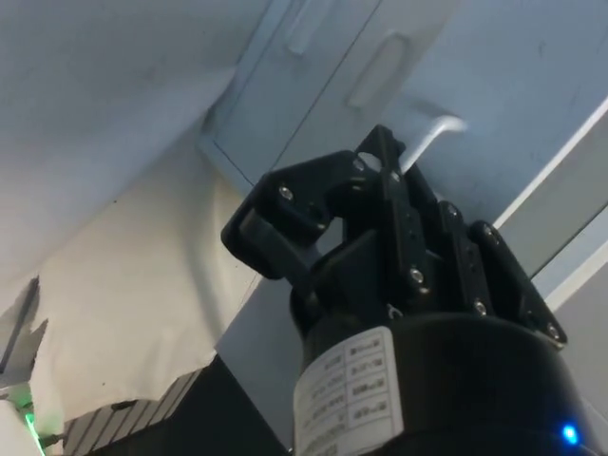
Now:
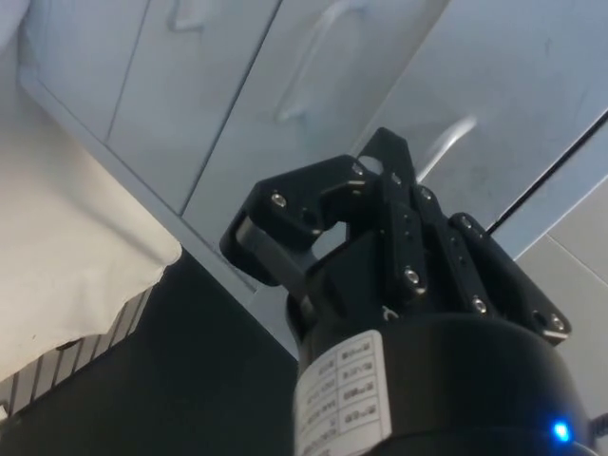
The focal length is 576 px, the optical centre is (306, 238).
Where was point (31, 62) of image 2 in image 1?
[213, 130]
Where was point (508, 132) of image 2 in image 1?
[577, 179]
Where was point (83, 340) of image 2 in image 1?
[132, 407]
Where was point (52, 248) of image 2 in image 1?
[155, 295]
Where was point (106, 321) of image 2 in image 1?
[162, 387]
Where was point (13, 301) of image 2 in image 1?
[108, 338]
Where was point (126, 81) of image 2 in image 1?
[289, 144]
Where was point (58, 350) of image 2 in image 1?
[112, 408]
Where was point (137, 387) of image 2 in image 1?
out of view
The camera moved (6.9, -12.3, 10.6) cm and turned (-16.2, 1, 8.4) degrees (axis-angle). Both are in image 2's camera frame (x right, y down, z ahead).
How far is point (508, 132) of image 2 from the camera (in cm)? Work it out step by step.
Match in image 1: (577, 179)
Lens distortion: small
With the camera's turn undone = (577, 179) rotated by (16.2, -1, -8.4) degrees = (562, -36)
Disparity in y = -36 - 132 = -168 px
Pixels from centre = -36 - 238 = -274 px
Depth = (focal length * move down - pixels from centre * move ahead) / disparity = (576 * (-12.3) - (-274) * 10.6) / (-168) = (-7084.8 - (-2904.4)) / (-168) = -4180.4 / (-168) = 24.9 cm
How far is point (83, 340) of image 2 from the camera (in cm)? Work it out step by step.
Match in image 1: (132, 407)
Lens distortion: small
With the camera's turn undone = (132, 407) rotated by (16.2, -1, -8.4) degrees = (143, 264)
Disparity in y = 264 - 340 = -76 px
Pixels from centre = 264 - 238 = 26 px
Depth = (focal length * move down - pixels from centre * move ahead) / disparity = (576 * (-12.3) - 26 * 10.6) / (-76) = (-7084.8 - 275.6) / (-76) = -7360.4 / (-76) = 96.8 cm
